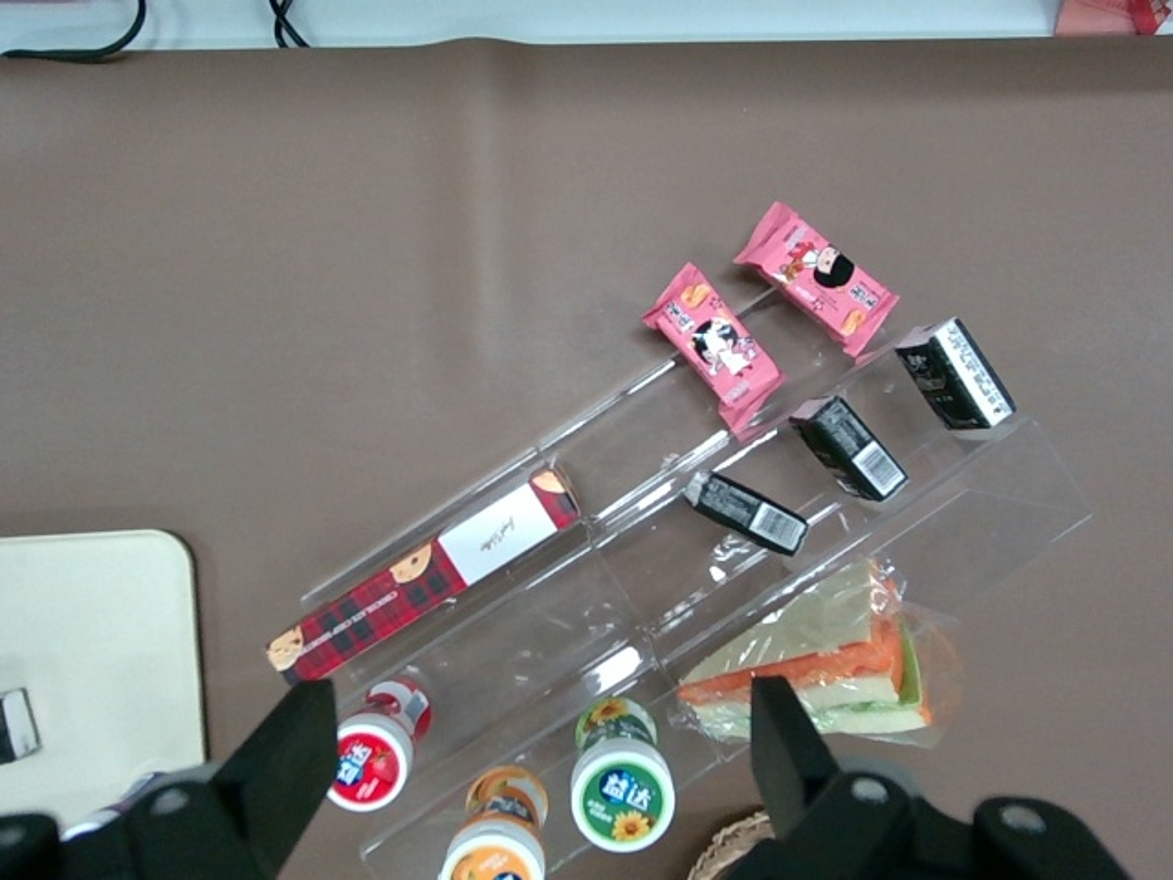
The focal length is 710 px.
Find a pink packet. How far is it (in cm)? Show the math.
Pixel: (789, 252)
Opposite edges: (755, 228), (877, 328)
Apparent size = sqrt((877 - 755)^2 + (328 - 228)^2) = 158 px
Physical size: about 12.1 cm
Depth = focal length * physical size / apparent size = 710 * 12.1 / 158 = 54.4 cm
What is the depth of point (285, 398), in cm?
59.6
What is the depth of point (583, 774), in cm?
37.0
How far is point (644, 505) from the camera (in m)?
0.597
